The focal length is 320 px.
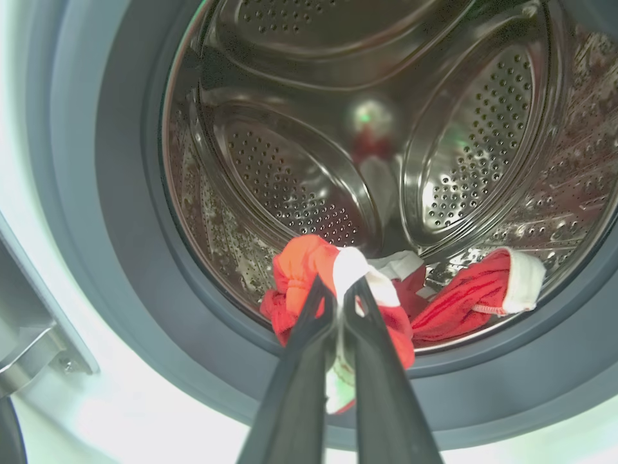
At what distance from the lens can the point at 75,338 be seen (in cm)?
19.6

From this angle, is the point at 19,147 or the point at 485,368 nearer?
the point at 19,147

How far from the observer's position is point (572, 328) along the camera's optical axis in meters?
0.181

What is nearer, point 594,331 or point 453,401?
point 594,331

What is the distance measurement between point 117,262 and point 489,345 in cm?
25.7

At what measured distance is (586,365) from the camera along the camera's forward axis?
0.167m

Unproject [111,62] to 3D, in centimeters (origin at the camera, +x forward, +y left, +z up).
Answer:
(13.3, 7.8, 6.7)

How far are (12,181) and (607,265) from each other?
12.06 inches

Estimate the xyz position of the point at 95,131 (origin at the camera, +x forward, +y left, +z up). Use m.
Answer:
(0.145, 0.092, 0.043)

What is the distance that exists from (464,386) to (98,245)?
25.5 cm

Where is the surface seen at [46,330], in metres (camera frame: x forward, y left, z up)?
(0.191, 0.154, -0.058)

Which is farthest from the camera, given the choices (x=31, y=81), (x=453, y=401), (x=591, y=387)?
(x=453, y=401)

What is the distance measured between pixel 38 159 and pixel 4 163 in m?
0.018

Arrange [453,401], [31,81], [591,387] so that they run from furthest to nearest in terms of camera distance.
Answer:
[453,401] → [591,387] → [31,81]

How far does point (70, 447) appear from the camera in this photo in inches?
9.22

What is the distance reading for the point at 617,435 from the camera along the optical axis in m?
0.187

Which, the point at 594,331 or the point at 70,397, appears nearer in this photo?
the point at 594,331

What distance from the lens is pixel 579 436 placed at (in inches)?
7.85

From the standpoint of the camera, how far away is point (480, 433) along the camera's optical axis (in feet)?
0.656

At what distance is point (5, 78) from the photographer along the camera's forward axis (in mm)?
121

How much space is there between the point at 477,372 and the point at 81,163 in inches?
10.88

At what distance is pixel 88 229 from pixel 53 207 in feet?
0.056

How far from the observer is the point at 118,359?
0.667 feet
